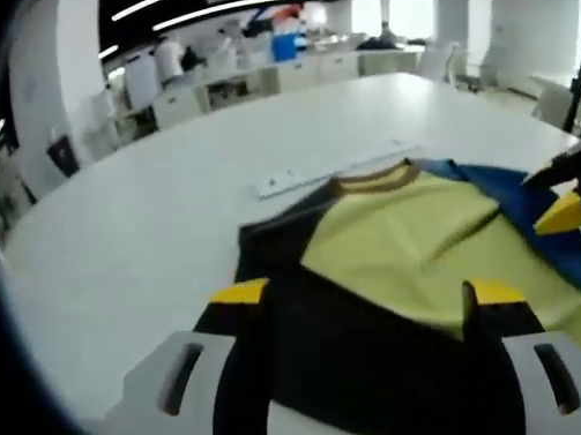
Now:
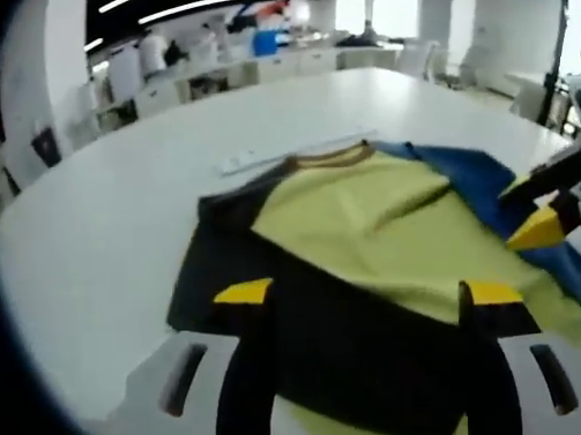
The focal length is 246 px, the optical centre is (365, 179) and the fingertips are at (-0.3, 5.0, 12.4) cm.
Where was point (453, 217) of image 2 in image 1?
[504, 242]
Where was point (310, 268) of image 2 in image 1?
[370, 306]
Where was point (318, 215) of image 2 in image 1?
[370, 246]
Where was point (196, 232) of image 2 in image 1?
[238, 264]
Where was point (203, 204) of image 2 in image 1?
[244, 234]
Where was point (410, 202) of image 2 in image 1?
[464, 229]
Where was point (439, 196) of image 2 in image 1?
[489, 221]
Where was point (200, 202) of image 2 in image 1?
[240, 231]
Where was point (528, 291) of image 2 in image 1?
[571, 316]
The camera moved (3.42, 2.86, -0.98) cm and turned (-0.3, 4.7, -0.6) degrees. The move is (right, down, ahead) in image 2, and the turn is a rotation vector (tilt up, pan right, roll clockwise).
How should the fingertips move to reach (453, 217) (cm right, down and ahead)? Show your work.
In image 1: (504, 242)
Lens distortion: too large to triangulate
Depth by eye ≈ 25.2 cm
Right of the camera ≈ 9.5 cm
Down from the camera ≈ 4.1 cm
Offset = (right, down, depth) - fingertips = (9.5, 4.1, 25.2) - (-0.3, 5.0, 12.4) = (9.8, -0.9, 12.8) cm
Between the fingers? no
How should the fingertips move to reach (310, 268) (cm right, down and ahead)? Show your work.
In image 1: (370, 306)
Lens distortion: too large to triangulate
Depth by eye ≈ 19.0 cm
Right of the camera ≈ -4.6 cm
Down from the camera ≈ 7.3 cm
Offset = (right, down, depth) - fingertips = (-4.6, 7.3, 19.0) - (-0.3, 5.0, 12.4) = (-4.3, 2.3, 6.6) cm
Between the fingers? no
